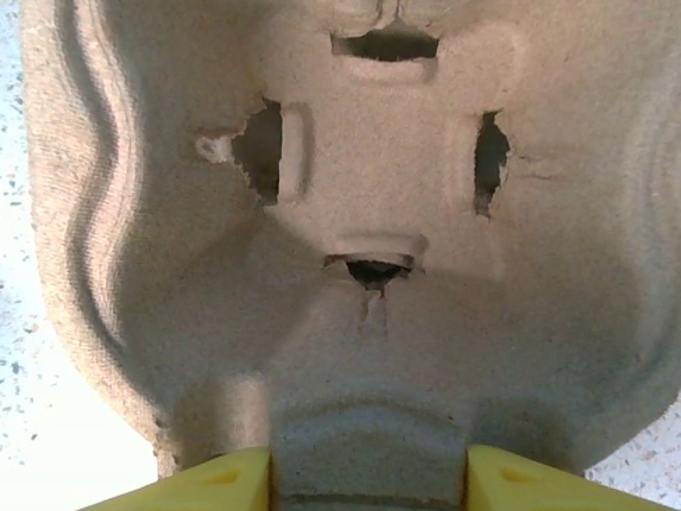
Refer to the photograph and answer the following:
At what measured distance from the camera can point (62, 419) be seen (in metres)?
0.224

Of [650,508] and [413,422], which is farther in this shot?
[413,422]

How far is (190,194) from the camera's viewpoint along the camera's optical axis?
0.096 metres

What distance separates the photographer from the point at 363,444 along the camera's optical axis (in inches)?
3.30

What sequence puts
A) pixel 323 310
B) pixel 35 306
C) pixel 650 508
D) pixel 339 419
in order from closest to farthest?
pixel 650 508
pixel 339 419
pixel 323 310
pixel 35 306

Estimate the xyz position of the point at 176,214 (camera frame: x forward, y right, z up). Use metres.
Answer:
(0.093, -0.028, 0.007)

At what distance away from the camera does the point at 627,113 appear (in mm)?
82

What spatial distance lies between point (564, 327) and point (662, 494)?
0.549ft

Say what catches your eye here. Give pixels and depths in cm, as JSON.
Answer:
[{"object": "brown pulp cup carrier", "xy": [385, 168], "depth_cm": 12.2}]

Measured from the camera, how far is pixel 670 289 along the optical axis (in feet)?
0.263

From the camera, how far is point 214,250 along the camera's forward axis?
4.09 inches

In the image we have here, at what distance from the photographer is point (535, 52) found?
97 millimetres

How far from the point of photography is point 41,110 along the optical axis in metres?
0.079

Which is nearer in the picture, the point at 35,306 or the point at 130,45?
the point at 130,45

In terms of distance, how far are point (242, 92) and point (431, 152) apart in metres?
0.043

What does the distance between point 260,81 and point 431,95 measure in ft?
0.122

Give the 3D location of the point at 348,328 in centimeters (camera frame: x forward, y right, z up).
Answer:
(10.5, 0.1, -1.4)

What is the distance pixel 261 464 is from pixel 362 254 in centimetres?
5.6
